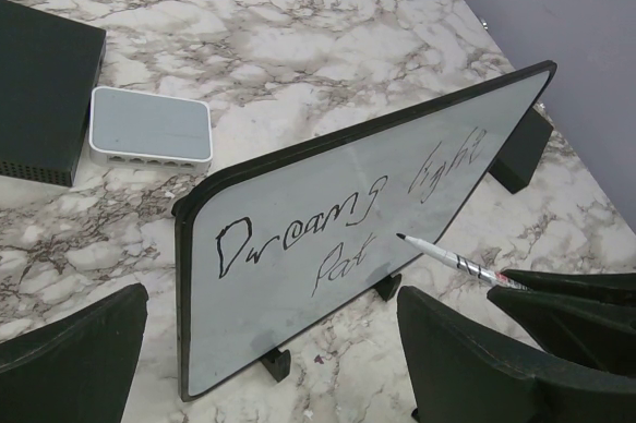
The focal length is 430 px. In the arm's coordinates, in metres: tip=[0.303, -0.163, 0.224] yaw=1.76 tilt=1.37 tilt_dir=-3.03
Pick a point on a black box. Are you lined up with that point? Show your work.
Black box: at (21, 77)
Going straight down, the gripper lands at: (197, 368)
Error right in the image ≈ -0.160 m
Error up in the image ≈ 0.224 m
Image right, in the arm's axes = (cos(yaw), sin(yaw)) = (cos(1.76), sin(1.76)) = (-0.188, 0.982)
Image up, in the arm's axes = (-sin(yaw), cos(yaw)) = (-0.982, -0.188)
Move = error right * image right + error up * image up = -0.160 * (-0.188, 0.982) + 0.224 * (-0.982, -0.188) = (-0.190, -0.199) m
Target = tip + move = (0.303, -0.163) + (-0.190, -0.199) = (0.113, -0.362) m
Distance to move = sqrt((-0.190)^2 + (-0.199)^2) = 0.275 m
Lined up (within 0.02 m)? 0.275 >= 0.02, so no
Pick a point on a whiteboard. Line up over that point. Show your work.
Whiteboard: at (285, 236)
Going straight down, the gripper lands at: (197, 368)
Error right in the image ≈ 0.022 m
Error up in the image ≈ 0.049 m
Image right, in the arm's axes = (cos(yaw), sin(yaw)) = (cos(1.76), sin(1.76)) = (-0.188, 0.982)
Image up, in the arm's axes = (-sin(yaw), cos(yaw)) = (-0.982, -0.188)
Move = error right * image right + error up * image up = 0.022 * (-0.188, 0.982) + 0.049 * (-0.982, -0.188) = (-0.052, 0.012) m
Target = tip + move = (0.303, -0.163) + (-0.052, 0.012) = (0.251, -0.151) m
Distance to move = sqrt((-0.052)^2 + 0.012^2) = 0.053 m
Already lined up (within 0.02 m)? 0.053 >= 0.02, so no
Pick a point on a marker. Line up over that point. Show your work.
Marker: at (451, 258)
Going straight down, the gripper lands at: (197, 368)
Error right in the image ≈ 0.151 m
Error up in the image ≈ 0.071 m
Image right, in the arm's axes = (cos(yaw), sin(yaw)) = (cos(1.76), sin(1.76)) = (-0.188, 0.982)
Image up, in the arm's axes = (-sin(yaw), cos(yaw)) = (-0.982, -0.188)
Move = error right * image right + error up * image up = 0.151 * (-0.188, 0.982) + 0.071 * (-0.982, -0.188) = (-0.098, 0.135) m
Target = tip + move = (0.303, -0.163) + (-0.098, 0.135) = (0.205, -0.028) m
Distance to move = sqrt((-0.098)^2 + 0.135^2) = 0.167 m
Already lined up (within 0.02 m)? 0.167 >= 0.02, so no
